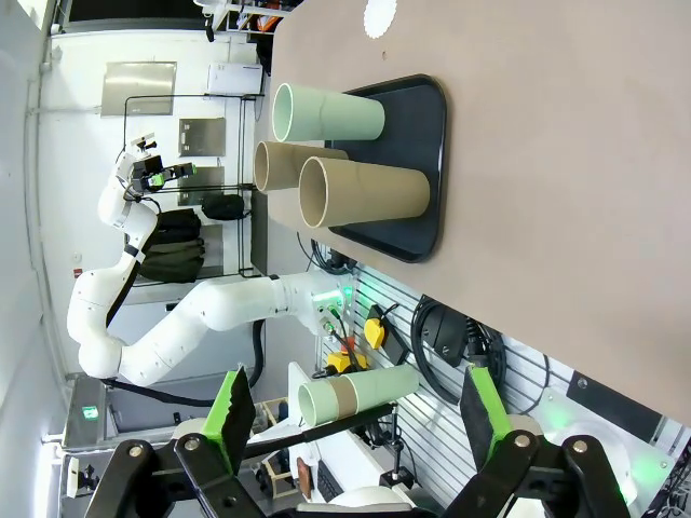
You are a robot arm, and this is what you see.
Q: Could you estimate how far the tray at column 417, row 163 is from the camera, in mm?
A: About 520 mm.
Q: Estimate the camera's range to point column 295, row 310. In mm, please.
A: It's roughly 1003 mm from the lens.
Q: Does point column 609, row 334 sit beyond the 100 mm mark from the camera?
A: yes
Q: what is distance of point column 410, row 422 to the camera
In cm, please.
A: Looks like 83.8 cm.
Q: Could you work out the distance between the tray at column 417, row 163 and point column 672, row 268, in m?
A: Around 0.359 m, point to point.
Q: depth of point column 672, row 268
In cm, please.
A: The depth is 23.9 cm.
